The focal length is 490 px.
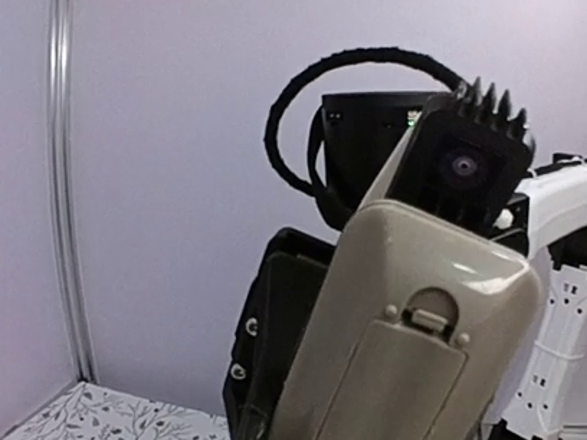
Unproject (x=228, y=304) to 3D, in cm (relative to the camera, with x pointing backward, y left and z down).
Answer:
(-78.7, 10.7, 13.6)

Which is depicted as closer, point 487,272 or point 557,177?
point 487,272

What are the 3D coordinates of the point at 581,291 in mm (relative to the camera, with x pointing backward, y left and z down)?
(-429, -288, 70)

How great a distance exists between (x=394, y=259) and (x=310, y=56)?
0.624 m

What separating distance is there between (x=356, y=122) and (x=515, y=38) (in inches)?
19.43

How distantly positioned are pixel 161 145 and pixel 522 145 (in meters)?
0.708

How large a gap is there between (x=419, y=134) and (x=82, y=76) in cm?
80.8

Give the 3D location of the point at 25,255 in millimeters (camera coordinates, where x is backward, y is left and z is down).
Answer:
(-769, 468, 56)

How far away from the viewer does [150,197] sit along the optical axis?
0.794 metres

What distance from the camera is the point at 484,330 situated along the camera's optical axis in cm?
9.8

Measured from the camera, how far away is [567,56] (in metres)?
0.573

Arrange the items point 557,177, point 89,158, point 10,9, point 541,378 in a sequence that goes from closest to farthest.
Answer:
point 557,177 < point 541,378 < point 10,9 < point 89,158

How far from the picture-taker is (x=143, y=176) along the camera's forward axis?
2.593 feet

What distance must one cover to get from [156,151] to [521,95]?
1.840 feet

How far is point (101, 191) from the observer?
2.699 ft

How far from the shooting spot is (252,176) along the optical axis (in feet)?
2.411

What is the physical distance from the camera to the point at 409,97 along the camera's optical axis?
22.5cm

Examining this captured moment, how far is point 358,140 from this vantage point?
0.231 metres

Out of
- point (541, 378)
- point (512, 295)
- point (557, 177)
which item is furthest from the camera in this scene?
point (541, 378)

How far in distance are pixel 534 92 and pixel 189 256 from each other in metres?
0.582

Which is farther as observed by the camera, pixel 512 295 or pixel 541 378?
pixel 541 378

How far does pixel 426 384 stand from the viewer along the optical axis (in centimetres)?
10.3

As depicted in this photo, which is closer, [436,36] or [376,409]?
[376,409]
